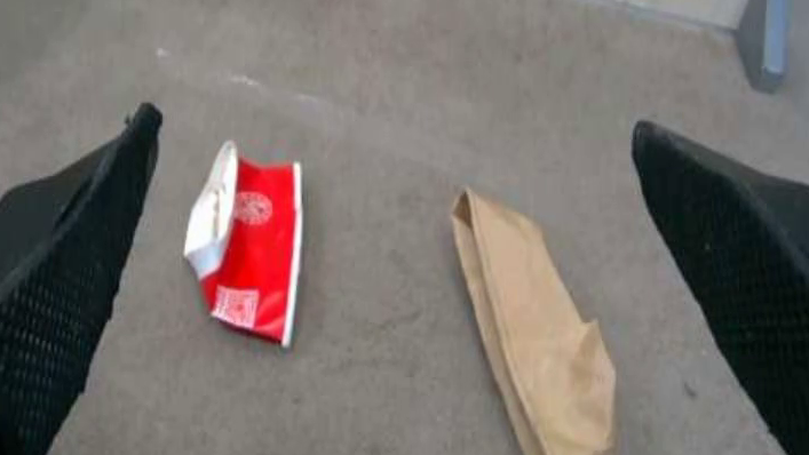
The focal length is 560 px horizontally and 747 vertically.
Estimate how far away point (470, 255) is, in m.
0.513
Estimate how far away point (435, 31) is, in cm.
83.6
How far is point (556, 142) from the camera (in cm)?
69.2
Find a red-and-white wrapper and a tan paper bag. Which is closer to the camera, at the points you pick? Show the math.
Red-and-white wrapper: pixel (247, 253), depth ≈ 50.1 cm
Tan paper bag: pixel (540, 344), depth ≈ 43.9 cm
Depths: 43.9 < 50.1
Answer: tan paper bag
